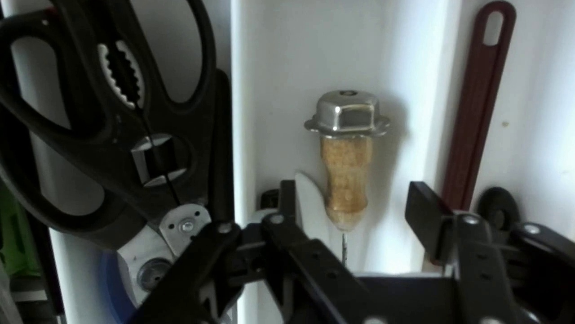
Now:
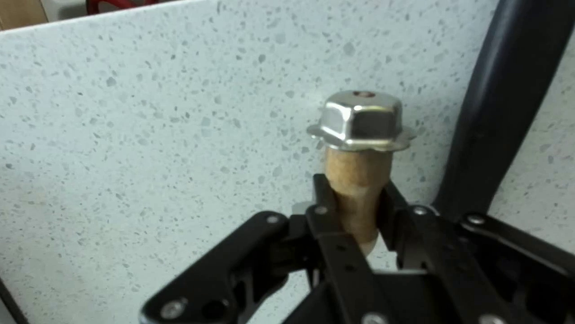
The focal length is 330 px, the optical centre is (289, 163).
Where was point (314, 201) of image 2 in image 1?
on the gripper
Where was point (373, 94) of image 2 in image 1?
moved
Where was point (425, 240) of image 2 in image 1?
on the gripper
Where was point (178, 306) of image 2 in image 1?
on the gripper
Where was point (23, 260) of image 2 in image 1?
out of view
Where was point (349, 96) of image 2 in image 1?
moved
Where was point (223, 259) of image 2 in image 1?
on the gripper
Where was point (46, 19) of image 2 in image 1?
out of view
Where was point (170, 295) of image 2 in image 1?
on the gripper
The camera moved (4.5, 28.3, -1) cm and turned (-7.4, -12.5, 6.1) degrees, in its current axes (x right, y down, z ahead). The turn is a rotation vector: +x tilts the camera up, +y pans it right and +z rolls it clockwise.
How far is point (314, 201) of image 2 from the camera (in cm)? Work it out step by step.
In image 1: it moves with the camera, so can't triangulate
Estimated depth ≈ 14.0 cm
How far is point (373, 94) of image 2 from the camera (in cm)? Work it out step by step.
In image 1: it moved, so can't triangulate
Estimated depth ≈ 14.0 cm
